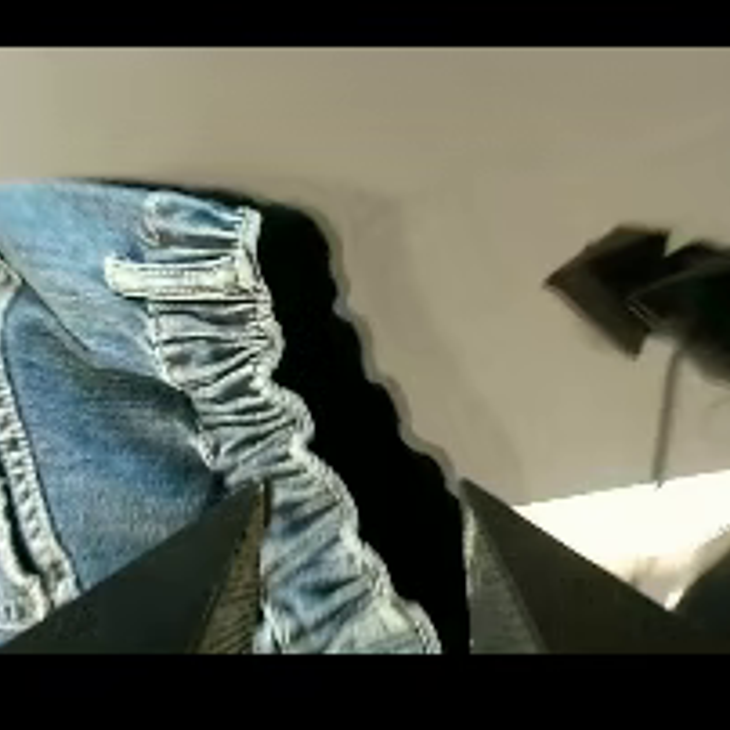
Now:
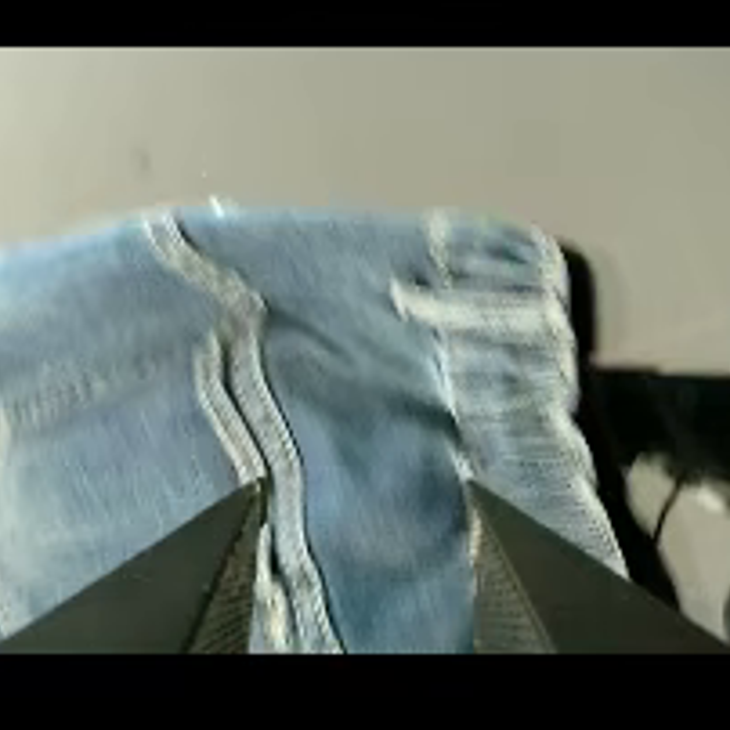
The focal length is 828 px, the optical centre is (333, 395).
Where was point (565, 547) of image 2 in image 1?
on the gripper
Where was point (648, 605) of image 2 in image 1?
on the gripper
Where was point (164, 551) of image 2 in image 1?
on the gripper
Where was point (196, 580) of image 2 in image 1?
on the gripper
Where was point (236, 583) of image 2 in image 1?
on the gripper
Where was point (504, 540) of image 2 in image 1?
on the gripper
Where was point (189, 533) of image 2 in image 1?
on the gripper
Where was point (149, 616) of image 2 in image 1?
on the gripper
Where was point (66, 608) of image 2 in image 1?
on the gripper
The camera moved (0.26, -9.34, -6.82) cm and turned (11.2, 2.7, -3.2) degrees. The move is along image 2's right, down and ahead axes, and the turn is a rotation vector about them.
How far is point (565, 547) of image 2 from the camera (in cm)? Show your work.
Same point in image 1: it moves with the camera, so can't triangulate
Depth ≈ 13.3 cm
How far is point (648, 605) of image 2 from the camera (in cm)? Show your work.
Same point in image 1: it moves with the camera, so can't triangulate
Depth ≈ 11.3 cm
